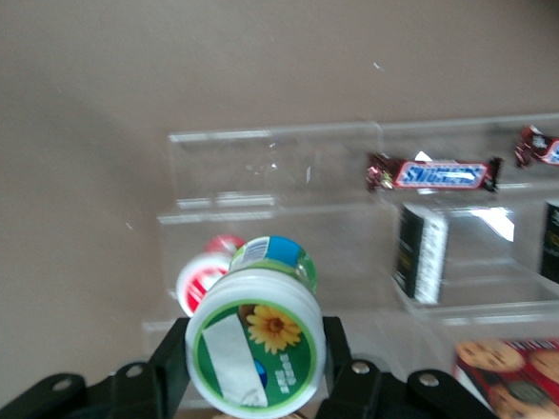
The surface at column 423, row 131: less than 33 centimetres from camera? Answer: no
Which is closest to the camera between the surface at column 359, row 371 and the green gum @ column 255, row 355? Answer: surface at column 359, row 371
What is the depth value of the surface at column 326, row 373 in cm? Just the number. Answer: 13.0
